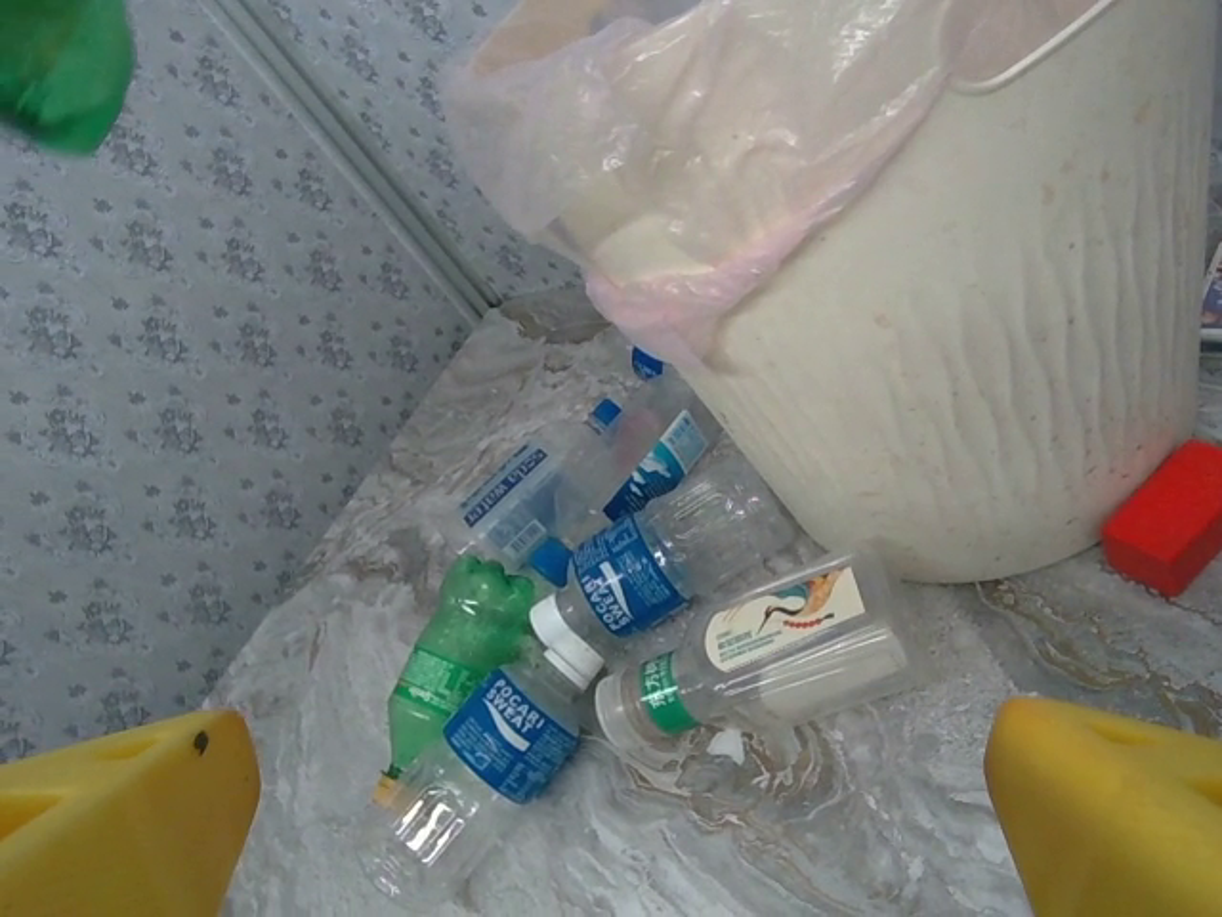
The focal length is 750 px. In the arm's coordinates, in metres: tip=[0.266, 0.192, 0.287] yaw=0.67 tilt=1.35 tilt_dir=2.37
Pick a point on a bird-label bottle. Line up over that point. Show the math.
Bird-label bottle: pixel (774, 650)
Going straight down, the gripper lands: below the picture
Error right in the picture ≈ -0.039 m
Error up in the picture ≈ 0.152 m
Picture right, in the arm's axes = (cos(yaw), sin(yaw)) = (cos(0.67), sin(0.67)) = (0.784, 0.621)
Picture up, in the arm's axes = (-sin(yaw), cos(yaw)) = (-0.621, 0.784)
Move = error right × picture right + error up × picture up = -0.039 × (0.784, 0.621) + 0.152 × (-0.621, 0.784) = (-0.125, 0.095) m
Target = tip + move = (0.266, 0.192) + (-0.125, 0.095) = (0.141, 0.287) m
Length of the move = √((-0.125)² + 0.095²) = 0.157 m
Lined up already (within 0.02 m)? 0.157 ≥ 0.02, so no
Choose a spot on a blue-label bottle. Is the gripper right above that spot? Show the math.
Blue-label bottle: pixel (506, 723)
Going straight down, the gripper lands: below the picture
Error right in the picture ≈ -0.189 m
Error up in the picture ≈ 0.164 m
Picture right, in the arm's axes = (cos(yaw), sin(yaw)) = (cos(0.67), sin(0.67)) = (0.784, 0.621)
Picture up, in the arm's axes = (-sin(yaw), cos(yaw)) = (-0.621, 0.784)
Move = error right × picture right + error up × picture up = -0.189 × (0.784, 0.621) + 0.164 × (-0.621, 0.784) = (-0.250, 0.011) m
Target = tip + move = (0.266, 0.192) + (-0.250, 0.011) = (0.016, 0.203) m
Length of the move = √((-0.250)² + 0.011²) = 0.250 m
Lined up (within 0.02 m)? 0.250 ≥ 0.02, so no
